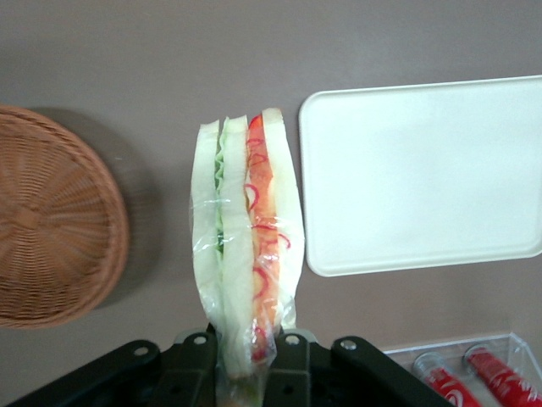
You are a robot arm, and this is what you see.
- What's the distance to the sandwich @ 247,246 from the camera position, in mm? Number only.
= 138
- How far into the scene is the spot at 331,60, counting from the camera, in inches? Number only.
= 17.1
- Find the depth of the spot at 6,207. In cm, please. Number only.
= 44.3
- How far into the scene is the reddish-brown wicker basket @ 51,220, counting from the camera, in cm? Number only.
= 44.9
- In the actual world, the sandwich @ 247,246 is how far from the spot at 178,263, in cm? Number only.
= 38.0
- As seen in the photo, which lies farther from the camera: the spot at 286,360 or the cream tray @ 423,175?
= cream tray @ 423,175
